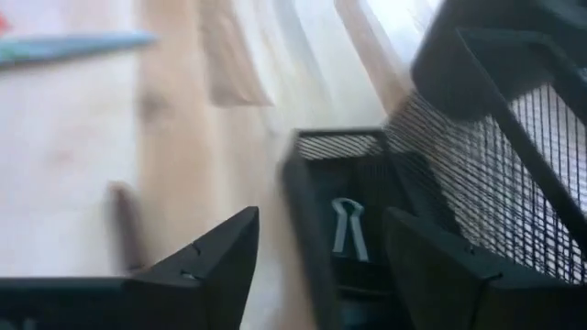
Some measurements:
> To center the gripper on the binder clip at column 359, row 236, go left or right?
Right
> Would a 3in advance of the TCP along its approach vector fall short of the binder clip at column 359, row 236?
No
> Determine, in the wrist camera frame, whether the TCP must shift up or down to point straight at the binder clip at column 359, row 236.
Down
